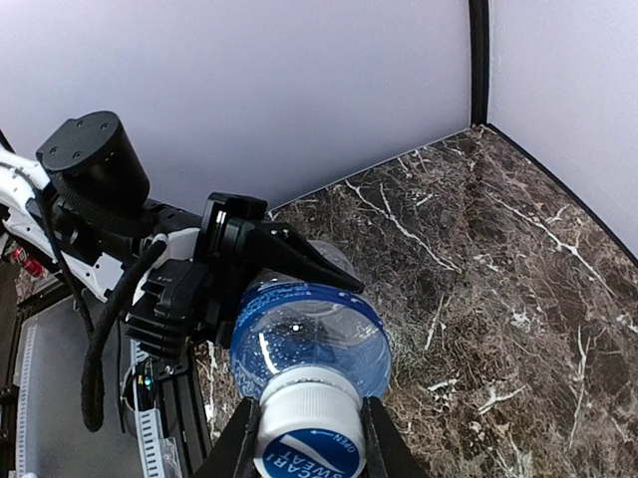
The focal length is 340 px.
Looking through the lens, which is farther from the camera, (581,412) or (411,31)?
(411,31)

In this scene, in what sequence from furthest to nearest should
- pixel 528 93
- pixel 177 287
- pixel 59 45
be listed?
pixel 528 93, pixel 59 45, pixel 177 287

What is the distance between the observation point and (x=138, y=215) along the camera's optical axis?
215 millimetres

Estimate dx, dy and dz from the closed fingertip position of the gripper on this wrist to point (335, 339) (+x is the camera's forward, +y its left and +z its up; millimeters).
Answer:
(31, -9, 15)

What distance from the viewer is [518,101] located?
1.839 feet

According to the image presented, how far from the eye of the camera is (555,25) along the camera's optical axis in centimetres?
37.5

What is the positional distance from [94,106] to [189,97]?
161 mm

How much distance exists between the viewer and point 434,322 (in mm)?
438

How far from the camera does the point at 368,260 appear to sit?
20.88 inches

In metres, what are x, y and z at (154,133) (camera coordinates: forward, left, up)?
(0.515, 0.261, 0.178)

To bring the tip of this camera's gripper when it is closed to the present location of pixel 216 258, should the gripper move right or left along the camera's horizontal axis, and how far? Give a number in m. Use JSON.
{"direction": "left", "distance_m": 0.054}

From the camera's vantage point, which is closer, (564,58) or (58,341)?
(564,58)

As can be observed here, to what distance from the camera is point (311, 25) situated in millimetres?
478

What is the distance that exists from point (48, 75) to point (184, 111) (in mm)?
242

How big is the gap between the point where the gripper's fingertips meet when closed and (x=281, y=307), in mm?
48

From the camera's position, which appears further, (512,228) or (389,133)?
(389,133)

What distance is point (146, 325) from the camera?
121mm

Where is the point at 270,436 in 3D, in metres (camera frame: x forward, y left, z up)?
(0.072, 0.009, -0.047)

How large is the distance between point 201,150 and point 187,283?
0.486 meters

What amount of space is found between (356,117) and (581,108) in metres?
0.420

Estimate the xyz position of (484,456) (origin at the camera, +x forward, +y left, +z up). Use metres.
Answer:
(0.310, -0.207, -0.256)

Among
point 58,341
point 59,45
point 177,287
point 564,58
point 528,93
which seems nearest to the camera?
point 177,287

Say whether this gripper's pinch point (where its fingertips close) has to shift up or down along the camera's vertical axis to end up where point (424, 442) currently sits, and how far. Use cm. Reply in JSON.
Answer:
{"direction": "down", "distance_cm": 19.1}

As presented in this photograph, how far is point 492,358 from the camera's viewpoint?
1.254ft

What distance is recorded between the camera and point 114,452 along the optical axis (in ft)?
1.355

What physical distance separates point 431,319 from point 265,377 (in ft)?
1.240

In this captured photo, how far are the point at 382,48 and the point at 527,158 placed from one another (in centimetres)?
35.7
